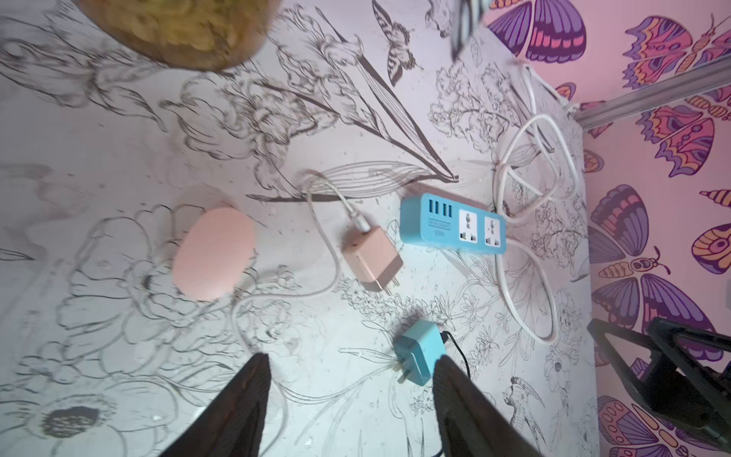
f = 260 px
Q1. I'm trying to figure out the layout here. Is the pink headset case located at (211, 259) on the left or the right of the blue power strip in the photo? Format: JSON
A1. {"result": "left"}

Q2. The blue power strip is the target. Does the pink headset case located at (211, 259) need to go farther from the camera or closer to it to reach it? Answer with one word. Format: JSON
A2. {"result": "farther"}

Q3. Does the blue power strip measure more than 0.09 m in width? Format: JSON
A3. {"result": false}

